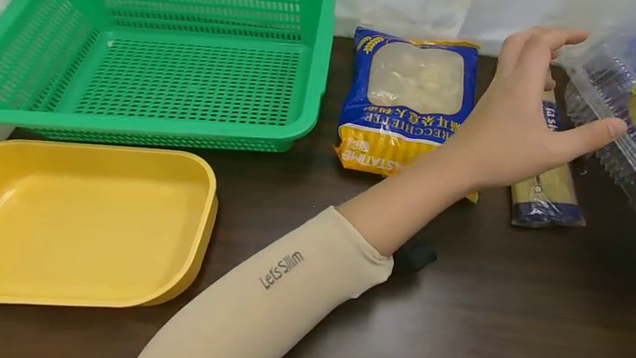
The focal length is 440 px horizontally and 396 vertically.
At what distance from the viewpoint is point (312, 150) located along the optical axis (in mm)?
551

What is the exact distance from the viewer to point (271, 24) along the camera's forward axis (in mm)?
617

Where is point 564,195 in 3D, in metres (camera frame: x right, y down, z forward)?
(0.285, 0.023, 0.479)

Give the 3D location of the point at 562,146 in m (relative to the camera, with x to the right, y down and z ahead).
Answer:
(0.181, -0.025, 0.303)

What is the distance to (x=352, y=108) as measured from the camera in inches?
20.37

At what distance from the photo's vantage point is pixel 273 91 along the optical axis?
0.592m

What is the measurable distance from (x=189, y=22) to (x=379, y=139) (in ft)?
1.135

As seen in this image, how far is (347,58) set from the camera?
23.42 inches

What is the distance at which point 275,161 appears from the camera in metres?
0.548

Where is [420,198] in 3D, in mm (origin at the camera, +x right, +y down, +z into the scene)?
(76, 16, 327)

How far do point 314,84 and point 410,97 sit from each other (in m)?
0.140

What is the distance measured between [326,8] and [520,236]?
0.384 metres

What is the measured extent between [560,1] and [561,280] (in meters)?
0.405

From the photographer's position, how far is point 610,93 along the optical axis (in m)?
0.319

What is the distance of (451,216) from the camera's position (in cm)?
50.9

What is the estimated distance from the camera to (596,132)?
298mm
